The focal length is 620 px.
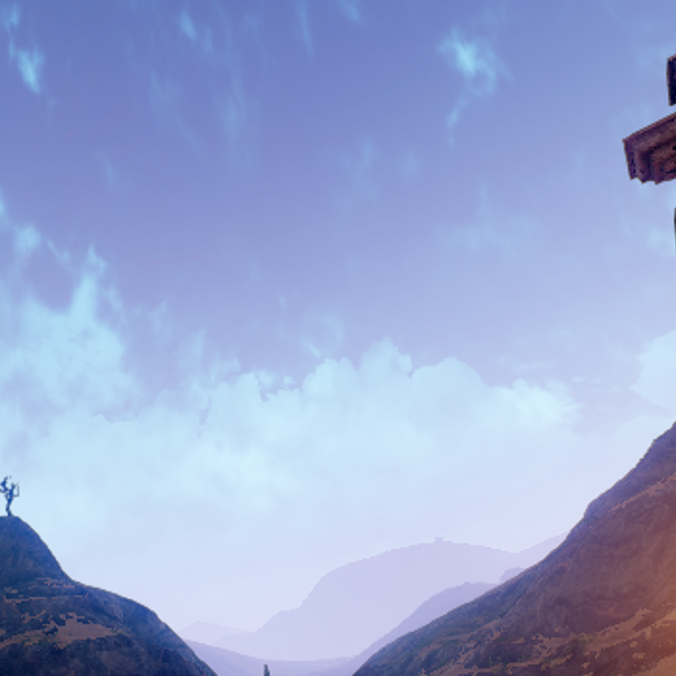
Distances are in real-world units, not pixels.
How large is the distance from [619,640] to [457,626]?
3189 centimetres

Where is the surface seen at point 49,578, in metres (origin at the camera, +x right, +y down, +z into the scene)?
(-23.71, 19.76, 46.12)

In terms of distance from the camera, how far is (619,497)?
5647 cm

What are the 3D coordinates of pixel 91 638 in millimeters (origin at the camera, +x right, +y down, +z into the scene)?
(-14035, 17081, 32065)

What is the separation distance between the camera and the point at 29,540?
5026cm

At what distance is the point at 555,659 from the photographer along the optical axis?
114ft

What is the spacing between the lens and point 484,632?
51477mm

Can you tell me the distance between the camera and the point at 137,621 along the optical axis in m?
49.6

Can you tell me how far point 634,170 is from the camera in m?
9.23

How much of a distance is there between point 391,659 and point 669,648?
38.8 meters

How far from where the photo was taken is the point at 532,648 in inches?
1556

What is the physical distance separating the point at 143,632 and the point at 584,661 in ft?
113

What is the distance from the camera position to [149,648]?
33.8 meters

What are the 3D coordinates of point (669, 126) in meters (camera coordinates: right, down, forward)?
(3.99, -2.57, 8.57)

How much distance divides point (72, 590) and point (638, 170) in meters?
47.9

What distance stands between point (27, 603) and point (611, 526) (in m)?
40.0

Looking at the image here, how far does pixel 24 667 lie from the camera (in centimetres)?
2896
